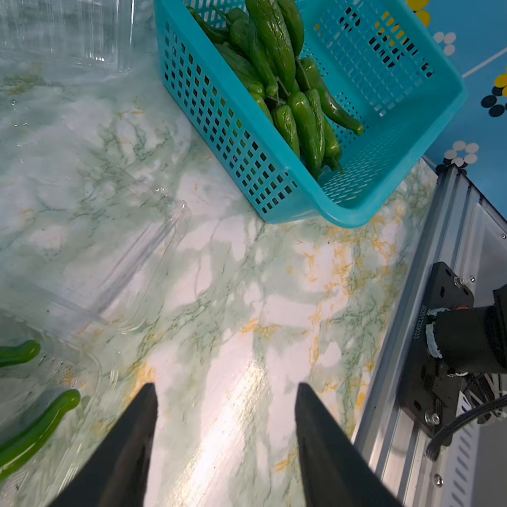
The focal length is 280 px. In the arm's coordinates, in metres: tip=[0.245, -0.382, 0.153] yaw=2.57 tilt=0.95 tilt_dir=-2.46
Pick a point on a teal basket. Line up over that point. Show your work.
Teal basket: pixel (350, 220)
Going straight down, the gripper lands at: (146, 384)
Gap right in the image ≈ 0.110 m
Gap up in the image ≈ 0.097 m
Image right, in the arm's axes = (cos(yaw), sin(yaw)) = (cos(2.57), sin(2.57)) = (-0.841, 0.541)
Image up, in the arm's axes = (-sin(yaw), cos(yaw)) = (-0.541, -0.841)
Move = gap right × image right + gap up × image up = 0.110 × (-0.841, 0.541) + 0.097 × (-0.541, -0.841) = (-0.145, -0.022) m
New position = tip + move = (0.245, -0.382) + (-0.145, -0.022) = (0.100, -0.404) m
Distance to move = √((-0.145)² + (-0.022)²) = 0.147 m
Already lined up (within 0.02 m)? 0.147 ≥ 0.02, so no
